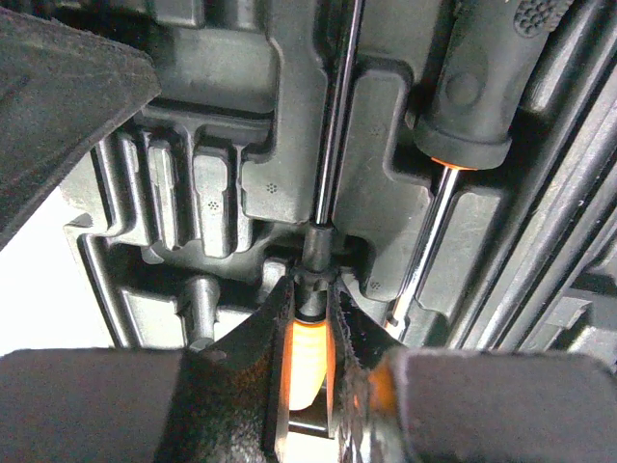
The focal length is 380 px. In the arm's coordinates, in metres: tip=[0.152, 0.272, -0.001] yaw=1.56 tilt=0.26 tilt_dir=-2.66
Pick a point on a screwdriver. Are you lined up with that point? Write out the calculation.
Screwdriver: at (497, 39)
Where the gripper would land: (310, 283)
Offset right in the picture ≈ 0.042 m
Offset up in the picture ≈ 0.091 m
Picture right, in the arm's axes = (cos(yaw), sin(yaw)) = (cos(1.56), sin(1.56)) = (0.011, 1.000)
Picture up, in the arm's axes = (-sin(yaw), cos(yaw)) = (-1.000, 0.011)
Move = offset right × picture right + offset up × picture up = 0.042 × (0.011, 1.000) + 0.091 × (-1.000, 0.011) = (-0.091, 0.043) m
New position = tip + move = (0.152, 0.272) + (-0.091, 0.043) = (0.061, 0.315) m
Length of the move = √((-0.091)² + 0.043²) = 0.101 m
Lined up (within 0.02 m)? 0.101 ≥ 0.02, so no
